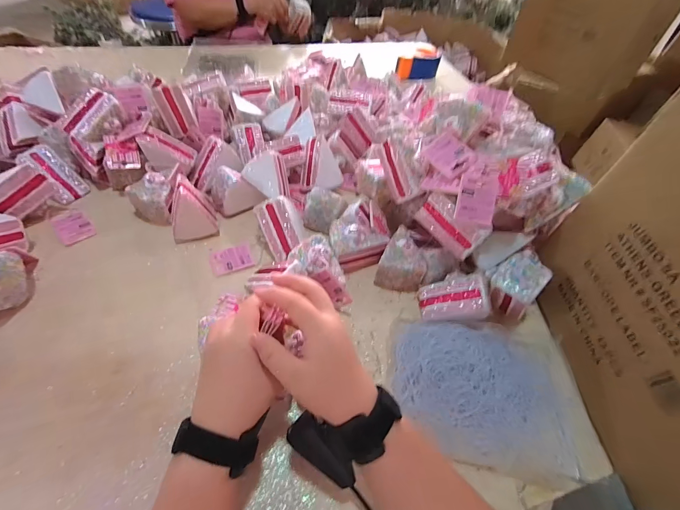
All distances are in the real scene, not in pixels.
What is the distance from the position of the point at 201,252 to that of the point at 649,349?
555 millimetres

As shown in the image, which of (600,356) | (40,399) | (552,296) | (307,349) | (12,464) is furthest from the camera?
(552,296)

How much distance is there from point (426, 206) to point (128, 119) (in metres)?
0.517

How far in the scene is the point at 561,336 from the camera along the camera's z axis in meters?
0.435

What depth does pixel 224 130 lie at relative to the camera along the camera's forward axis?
24.44 inches

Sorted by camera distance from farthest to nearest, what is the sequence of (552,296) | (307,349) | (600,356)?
1. (552,296)
2. (600,356)
3. (307,349)

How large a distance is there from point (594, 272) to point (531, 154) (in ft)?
0.548

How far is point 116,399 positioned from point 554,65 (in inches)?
64.68

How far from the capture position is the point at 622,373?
1.148ft

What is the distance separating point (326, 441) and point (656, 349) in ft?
1.094

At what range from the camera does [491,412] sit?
37.1 centimetres

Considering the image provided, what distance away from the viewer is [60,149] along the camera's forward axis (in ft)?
1.782

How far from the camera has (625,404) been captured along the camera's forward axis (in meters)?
0.346

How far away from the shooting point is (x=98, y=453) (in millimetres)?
322

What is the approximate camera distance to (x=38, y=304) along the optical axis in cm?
41.2

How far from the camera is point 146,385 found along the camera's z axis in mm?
365

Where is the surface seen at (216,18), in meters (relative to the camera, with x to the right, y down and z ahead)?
(-0.407, -0.778, 1.097)

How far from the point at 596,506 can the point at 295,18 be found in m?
1.793

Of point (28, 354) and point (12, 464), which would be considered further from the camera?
point (28, 354)

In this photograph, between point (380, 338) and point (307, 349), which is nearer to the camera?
point (307, 349)

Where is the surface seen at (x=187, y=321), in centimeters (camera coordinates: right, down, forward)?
(-19.6, 8.6, 41.4)

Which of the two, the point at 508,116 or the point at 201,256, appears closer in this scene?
the point at 201,256

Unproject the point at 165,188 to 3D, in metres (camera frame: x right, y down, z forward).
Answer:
(-0.270, -0.102, 0.504)
